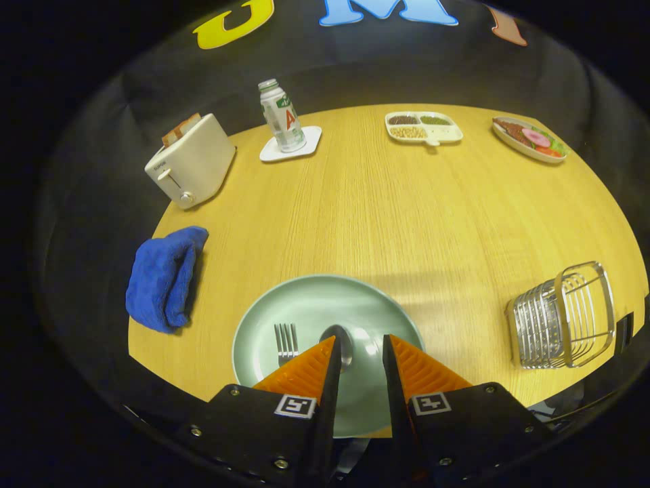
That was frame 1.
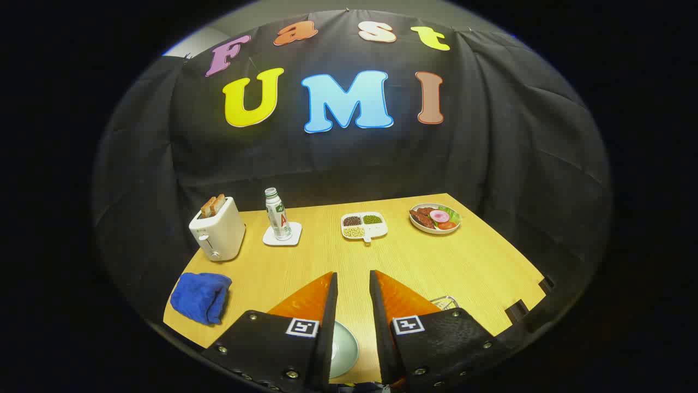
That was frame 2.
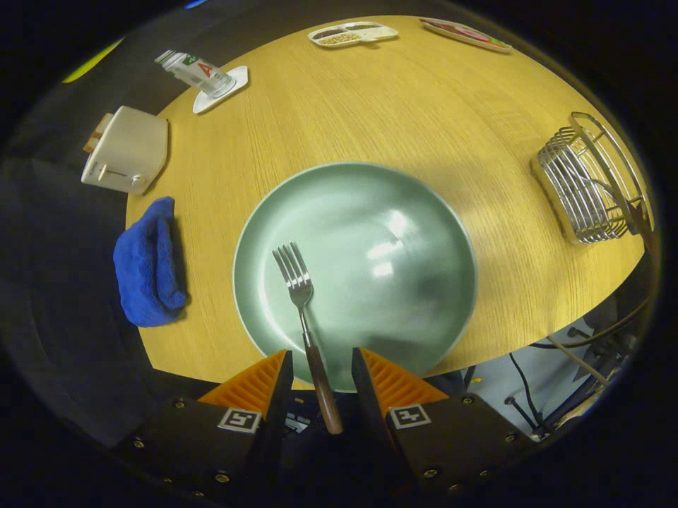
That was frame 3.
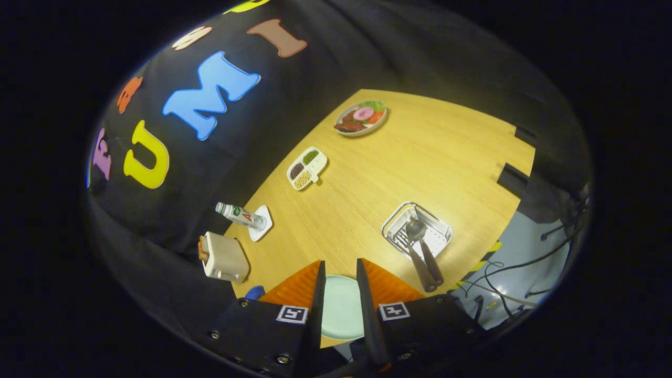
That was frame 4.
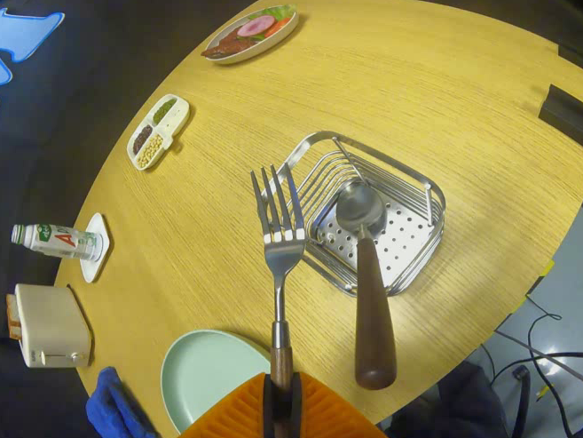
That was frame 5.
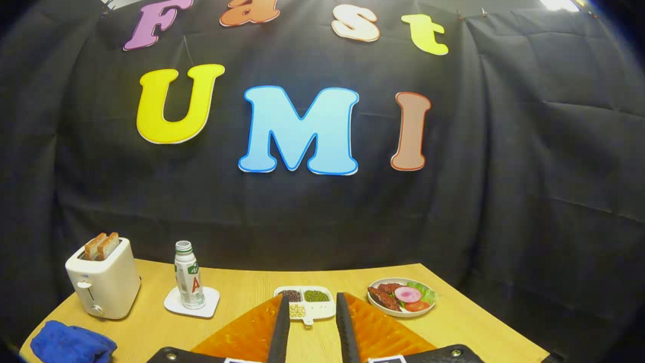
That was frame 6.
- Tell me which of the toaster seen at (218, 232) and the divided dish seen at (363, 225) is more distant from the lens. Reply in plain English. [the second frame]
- Of the two, the toaster seen at (218, 232) and the divided dish seen at (363, 225), the farther is the divided dish.
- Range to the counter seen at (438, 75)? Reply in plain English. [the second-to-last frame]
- The estimated depth of the counter seen at (438, 75) from the camera is 265 millimetres.
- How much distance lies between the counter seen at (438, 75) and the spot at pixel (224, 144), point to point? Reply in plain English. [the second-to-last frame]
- Between the counter seen at (438, 75) and the spot at pixel (224, 144), the distance is 300 millimetres.
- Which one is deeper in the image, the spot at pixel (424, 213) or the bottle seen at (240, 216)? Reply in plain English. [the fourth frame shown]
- As for the bottle seen at (240, 216) and the spot at pixel (424, 213), the farther away is the bottle seen at (240, 216).
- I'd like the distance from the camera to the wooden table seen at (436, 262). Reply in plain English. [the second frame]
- Seen from the camera, the wooden table seen at (436, 262) lies at a depth of 461 millimetres.
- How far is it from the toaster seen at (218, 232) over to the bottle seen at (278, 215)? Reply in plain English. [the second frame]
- Measured in 3D, the distance from the toaster seen at (218, 232) to the bottle seen at (278, 215) is 211 millimetres.
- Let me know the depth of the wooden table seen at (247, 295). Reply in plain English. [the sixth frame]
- The wooden table seen at (247, 295) appears at a camera distance of 605 millimetres.
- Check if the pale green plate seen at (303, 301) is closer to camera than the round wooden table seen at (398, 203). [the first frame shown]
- yes
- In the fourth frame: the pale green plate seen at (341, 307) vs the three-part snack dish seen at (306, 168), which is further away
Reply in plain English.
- Of the pair the pale green plate seen at (341, 307) and the three-part snack dish seen at (306, 168), the one farther out is the three-part snack dish.
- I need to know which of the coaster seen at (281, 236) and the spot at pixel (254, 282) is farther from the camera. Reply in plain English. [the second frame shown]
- Given the coaster seen at (281, 236) and the spot at pixel (254, 282), the farther one from the lens is the coaster seen at (281, 236).
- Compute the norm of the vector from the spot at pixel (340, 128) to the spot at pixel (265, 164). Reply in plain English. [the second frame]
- The vector from the spot at pixel (340, 128) to the spot at pixel (265, 164) has a length of 379 millimetres.
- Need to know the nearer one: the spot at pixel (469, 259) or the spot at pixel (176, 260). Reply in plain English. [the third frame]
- Between the spot at pixel (469, 259) and the spot at pixel (176, 260), the one more in the foreground is the spot at pixel (469, 259).
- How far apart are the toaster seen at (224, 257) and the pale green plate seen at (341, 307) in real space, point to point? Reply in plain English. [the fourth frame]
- The straight-line distance between the toaster seen at (224, 257) and the pale green plate seen at (341, 307) is 460 millimetres.
